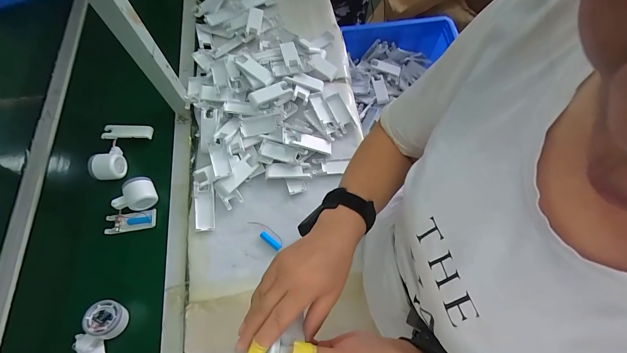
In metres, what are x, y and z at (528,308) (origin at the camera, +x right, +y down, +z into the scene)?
(0.149, 0.091, 0.203)

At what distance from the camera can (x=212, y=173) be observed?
63.0 centimetres

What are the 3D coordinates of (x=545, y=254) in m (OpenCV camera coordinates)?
(0.155, 0.052, 0.197)

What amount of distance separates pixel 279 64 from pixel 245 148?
0.23m

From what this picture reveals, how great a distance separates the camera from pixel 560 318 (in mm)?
187

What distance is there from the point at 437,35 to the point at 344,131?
0.55 metres

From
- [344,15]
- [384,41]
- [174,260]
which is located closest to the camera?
[174,260]

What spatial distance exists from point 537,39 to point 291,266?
281 millimetres

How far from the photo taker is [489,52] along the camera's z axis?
23.8 centimetres

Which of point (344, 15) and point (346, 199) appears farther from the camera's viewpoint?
point (344, 15)

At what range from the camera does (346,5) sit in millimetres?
1038

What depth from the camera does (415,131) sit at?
34.6 centimetres

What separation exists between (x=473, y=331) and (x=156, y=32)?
1.38m

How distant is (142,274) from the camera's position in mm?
610

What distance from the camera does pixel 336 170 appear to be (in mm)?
677

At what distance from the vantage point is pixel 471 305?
233 millimetres

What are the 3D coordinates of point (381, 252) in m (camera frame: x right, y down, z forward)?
(0.106, 0.118, 0.456)

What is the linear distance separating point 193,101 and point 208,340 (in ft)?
1.66

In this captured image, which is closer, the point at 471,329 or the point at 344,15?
the point at 471,329

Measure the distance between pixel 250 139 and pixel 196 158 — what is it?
13.2 centimetres

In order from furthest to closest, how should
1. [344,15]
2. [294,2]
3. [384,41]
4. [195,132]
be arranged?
[344,15]
[384,41]
[294,2]
[195,132]

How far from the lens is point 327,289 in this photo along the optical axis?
0.30m

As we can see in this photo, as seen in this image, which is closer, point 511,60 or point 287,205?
point 511,60
